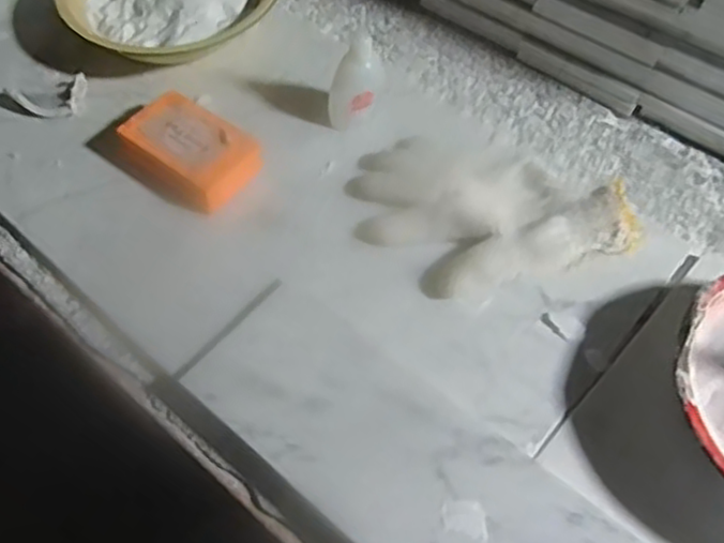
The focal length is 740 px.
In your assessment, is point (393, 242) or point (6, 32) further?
point (6, 32)

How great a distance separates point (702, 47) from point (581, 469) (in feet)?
1.027

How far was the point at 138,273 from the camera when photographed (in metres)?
0.485

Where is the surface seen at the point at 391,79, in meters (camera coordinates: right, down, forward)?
(0.020, -0.158, 0.610)

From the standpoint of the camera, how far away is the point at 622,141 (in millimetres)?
593

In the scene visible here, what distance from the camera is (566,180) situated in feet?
1.754

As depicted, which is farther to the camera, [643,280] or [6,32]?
[6,32]

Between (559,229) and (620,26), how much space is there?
0.180 m

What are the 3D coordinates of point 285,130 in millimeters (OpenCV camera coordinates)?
(-62, -110, 566)

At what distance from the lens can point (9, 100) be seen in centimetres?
55.9

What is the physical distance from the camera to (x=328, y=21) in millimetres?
658

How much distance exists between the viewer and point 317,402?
440 millimetres

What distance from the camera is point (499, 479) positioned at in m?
0.424

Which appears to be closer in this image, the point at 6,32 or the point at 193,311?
the point at 193,311

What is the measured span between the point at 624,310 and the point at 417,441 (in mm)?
169

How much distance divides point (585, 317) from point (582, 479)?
0.106m

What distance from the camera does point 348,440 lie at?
428 mm

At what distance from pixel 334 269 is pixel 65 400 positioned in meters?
0.621

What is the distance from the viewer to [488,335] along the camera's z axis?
48.0cm

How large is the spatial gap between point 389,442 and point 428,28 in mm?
388

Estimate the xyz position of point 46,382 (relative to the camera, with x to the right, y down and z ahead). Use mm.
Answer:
(-422, 148, 936)
